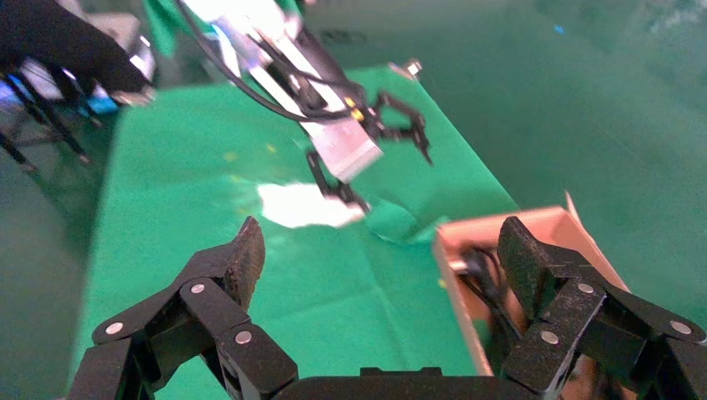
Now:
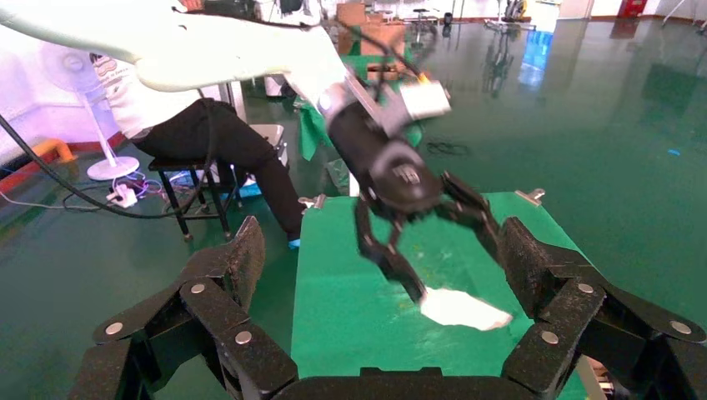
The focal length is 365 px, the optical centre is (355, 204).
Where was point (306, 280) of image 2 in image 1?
[117, 198]
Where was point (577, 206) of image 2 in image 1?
[471, 90]
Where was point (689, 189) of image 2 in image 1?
[569, 66]
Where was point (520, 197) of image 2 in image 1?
[393, 71]
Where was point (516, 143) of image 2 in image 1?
[414, 27]
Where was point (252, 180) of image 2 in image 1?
[101, 88]
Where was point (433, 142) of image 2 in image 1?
[330, 32]
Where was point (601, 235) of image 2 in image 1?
[492, 117]
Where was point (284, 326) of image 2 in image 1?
hidden
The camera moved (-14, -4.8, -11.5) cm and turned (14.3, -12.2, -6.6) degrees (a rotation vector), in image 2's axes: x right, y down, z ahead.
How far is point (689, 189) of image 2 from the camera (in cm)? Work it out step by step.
Same point in image 1: (569, 66)
Lens distortion: small
Without the rotation = (569, 66) rotated by (-14.3, 12.2, 6.6) degrees = (685, 181)
Shift in y = 181 - 189 = -8 px, too small to triangulate
Depth ~ 213.1 cm
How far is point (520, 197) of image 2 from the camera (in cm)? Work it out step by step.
Same point in image 1: (393, 71)
Lens distortion: small
Without the rotation = (393, 71) rotated by (-14.3, 12.2, 6.6) degrees = (480, 173)
Shift in x = 480 - 520 = -40 px
Pixels from centre = 480 - 355 = 125 px
Depth = (focal length * move right - pixels from centre * move ahead) / shift = (365 * (-14) - 125 * (-11.5)) / (-40) = (-5110 - (-1437.5)) / (-40) = -3672.5 / (-40) = 91.8 cm
